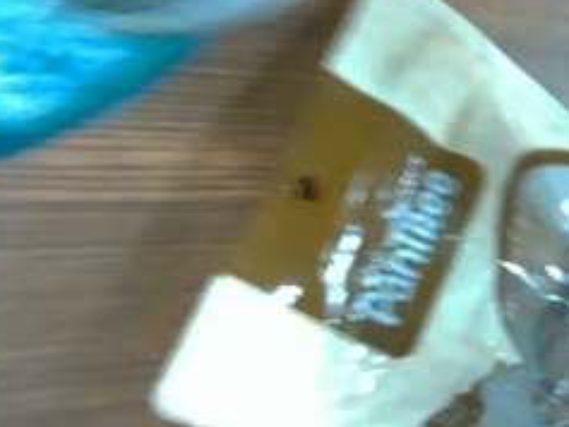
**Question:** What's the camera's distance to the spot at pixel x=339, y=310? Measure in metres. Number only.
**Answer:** 0.24

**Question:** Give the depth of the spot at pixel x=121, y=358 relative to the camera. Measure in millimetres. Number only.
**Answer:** 255

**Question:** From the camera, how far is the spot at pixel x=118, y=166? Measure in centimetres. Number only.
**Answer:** 24

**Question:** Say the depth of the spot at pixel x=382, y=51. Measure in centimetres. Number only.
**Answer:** 25

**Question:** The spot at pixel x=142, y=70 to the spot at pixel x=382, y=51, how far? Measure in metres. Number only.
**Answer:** 0.07

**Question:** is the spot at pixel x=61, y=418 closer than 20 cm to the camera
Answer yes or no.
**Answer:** No.

